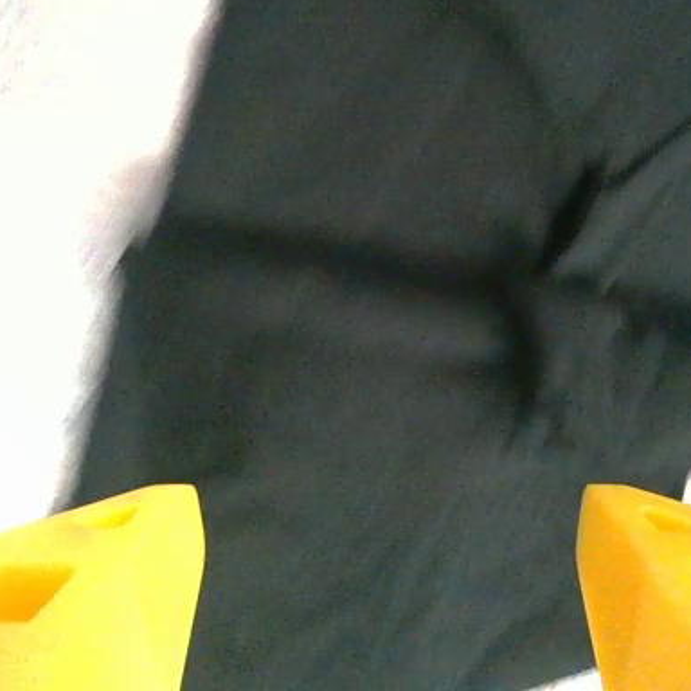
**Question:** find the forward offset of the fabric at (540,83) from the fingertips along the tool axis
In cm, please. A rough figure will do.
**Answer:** 13

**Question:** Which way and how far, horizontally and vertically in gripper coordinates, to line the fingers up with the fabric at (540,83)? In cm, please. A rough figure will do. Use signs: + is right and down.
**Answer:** 4, -3

